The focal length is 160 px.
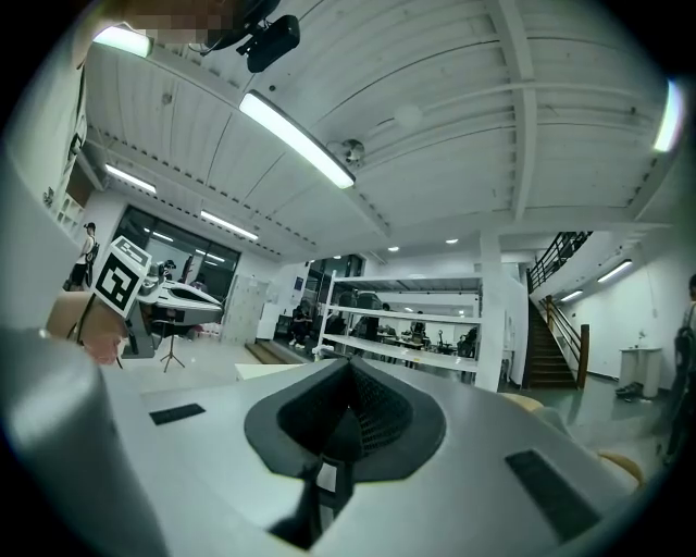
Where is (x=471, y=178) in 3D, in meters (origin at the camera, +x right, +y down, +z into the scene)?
(1.375, -1.118, 1.427)

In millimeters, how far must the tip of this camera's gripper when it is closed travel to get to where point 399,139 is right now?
1855

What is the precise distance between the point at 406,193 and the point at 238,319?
186.80 inches

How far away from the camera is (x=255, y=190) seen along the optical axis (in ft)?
7.515

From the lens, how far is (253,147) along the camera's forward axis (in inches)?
58.51

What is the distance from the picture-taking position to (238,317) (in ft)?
12.856

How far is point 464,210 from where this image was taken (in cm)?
192.7

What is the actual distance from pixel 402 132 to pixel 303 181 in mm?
1388

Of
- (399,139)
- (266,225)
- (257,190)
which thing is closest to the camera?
(399,139)

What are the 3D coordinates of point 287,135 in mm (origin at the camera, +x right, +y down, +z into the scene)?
(-491, -1156, 1036)

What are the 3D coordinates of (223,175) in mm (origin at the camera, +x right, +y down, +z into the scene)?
(-1925, -1588, 1931)

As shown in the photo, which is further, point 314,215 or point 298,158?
point 314,215

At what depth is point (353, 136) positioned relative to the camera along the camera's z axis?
1312 mm

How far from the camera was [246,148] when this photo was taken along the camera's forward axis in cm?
149.7

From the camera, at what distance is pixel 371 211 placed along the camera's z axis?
2332 mm

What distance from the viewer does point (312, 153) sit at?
1.207 m

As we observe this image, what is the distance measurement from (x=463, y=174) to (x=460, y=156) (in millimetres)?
253

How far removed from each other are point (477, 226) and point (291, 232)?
3.511 meters

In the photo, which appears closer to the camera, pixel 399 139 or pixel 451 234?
pixel 399 139

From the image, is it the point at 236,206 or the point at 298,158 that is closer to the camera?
the point at 298,158

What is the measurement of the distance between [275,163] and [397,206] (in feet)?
5.711

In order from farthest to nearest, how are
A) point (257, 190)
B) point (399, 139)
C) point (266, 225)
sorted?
point (266, 225), point (257, 190), point (399, 139)

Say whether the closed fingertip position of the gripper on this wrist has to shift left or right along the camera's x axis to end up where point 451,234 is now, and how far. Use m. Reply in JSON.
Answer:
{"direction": "right", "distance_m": 1.489}

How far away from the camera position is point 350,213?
2604 millimetres

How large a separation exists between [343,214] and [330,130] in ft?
4.781

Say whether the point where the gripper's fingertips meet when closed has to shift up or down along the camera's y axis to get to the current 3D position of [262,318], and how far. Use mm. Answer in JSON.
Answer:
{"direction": "down", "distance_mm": 1118}

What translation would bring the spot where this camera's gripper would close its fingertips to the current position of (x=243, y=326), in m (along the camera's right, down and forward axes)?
(-2.889, 1.270, 3.882)
